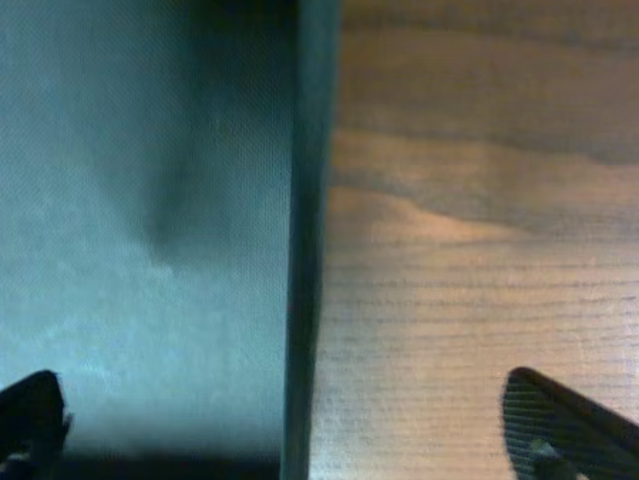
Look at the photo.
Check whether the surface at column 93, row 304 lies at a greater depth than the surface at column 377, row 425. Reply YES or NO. NO
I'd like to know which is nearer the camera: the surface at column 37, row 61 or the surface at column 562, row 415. the surface at column 562, row 415
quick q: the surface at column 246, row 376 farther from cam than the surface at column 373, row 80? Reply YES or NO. YES
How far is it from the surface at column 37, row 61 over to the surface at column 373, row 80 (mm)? about 82 millimetres
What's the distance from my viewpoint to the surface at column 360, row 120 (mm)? about 117 millimetres
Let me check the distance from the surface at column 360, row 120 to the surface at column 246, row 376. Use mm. about 83 millimetres
